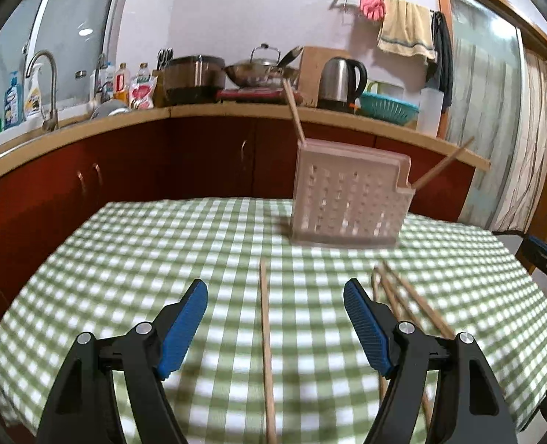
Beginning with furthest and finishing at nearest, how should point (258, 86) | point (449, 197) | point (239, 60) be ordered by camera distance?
point (239, 60)
point (258, 86)
point (449, 197)

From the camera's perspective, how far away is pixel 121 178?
0.591 metres

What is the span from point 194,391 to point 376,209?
30.9 centimetres

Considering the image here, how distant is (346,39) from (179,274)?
1.270 metres

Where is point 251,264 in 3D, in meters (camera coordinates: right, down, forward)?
(-0.029, 0.055, 0.292)

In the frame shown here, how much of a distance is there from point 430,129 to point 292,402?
1.058 meters

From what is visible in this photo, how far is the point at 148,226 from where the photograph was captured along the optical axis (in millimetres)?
350

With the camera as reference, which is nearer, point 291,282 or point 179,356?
point 179,356

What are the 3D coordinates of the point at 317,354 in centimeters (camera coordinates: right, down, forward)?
(4.1, 12.4, 18.2)

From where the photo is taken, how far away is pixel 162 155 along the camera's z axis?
2.501 feet

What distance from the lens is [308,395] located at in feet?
0.475

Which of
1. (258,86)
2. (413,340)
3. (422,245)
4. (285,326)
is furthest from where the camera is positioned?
(258,86)

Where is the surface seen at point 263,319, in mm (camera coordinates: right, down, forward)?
(-10, 98, 212)

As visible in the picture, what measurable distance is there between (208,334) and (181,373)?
0.165 feet

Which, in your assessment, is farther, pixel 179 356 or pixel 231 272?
pixel 231 272

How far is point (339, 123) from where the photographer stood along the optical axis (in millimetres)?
575

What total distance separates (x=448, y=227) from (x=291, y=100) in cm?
45.7

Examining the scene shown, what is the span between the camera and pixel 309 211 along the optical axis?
30.9 cm

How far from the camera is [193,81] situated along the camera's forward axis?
0.768 metres

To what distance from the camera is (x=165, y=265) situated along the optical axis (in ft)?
0.893

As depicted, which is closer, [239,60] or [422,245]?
[422,245]

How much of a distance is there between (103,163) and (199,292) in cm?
64.1

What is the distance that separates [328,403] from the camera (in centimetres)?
13.7
